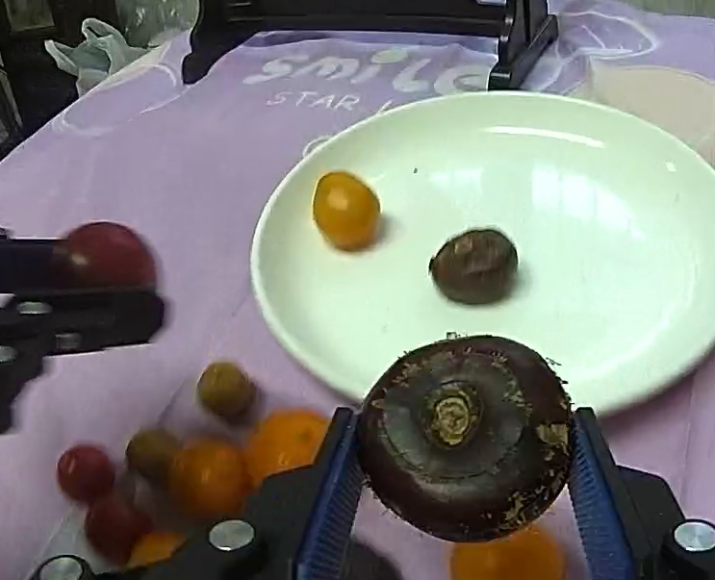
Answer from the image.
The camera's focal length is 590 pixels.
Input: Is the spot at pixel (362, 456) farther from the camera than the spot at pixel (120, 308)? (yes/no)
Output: No.
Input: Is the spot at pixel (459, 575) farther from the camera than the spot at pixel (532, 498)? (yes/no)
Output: Yes.
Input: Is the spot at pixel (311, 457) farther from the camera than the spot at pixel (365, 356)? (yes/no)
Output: No.
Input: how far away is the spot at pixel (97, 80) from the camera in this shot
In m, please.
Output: 1.220 m.
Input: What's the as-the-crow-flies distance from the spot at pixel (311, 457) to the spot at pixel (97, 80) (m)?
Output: 1.282 m.
